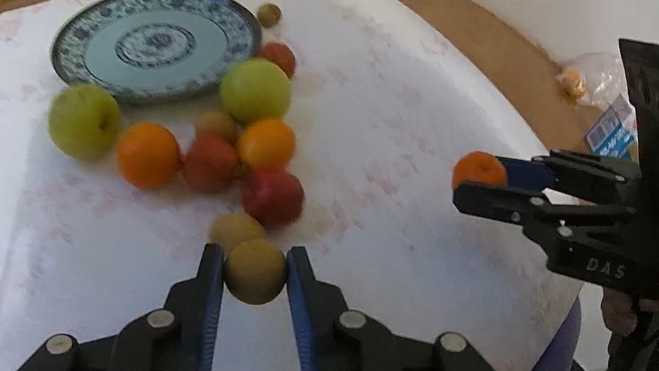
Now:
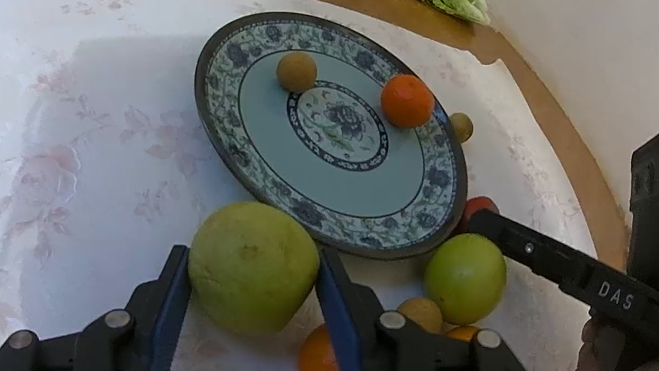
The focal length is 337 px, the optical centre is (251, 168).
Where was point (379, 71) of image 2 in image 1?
[190, 4]
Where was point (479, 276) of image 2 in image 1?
[244, 81]
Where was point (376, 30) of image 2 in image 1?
out of view
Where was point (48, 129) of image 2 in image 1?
out of view
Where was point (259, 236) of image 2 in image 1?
[68, 94]
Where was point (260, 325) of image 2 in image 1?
[80, 141]
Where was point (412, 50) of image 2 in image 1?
out of view
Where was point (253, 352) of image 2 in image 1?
[100, 176]
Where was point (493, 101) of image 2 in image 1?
out of view
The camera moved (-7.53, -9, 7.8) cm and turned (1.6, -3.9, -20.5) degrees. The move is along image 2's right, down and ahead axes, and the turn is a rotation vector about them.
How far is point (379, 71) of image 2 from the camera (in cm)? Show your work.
Match in image 1: (190, 4)
Lens distortion: too large to triangulate
Depth by eye ≈ 22.9 cm
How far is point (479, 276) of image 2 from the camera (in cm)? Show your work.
Match in image 1: (244, 81)
Lens distortion: too large to triangulate
Depth by eye ≈ 11.9 cm
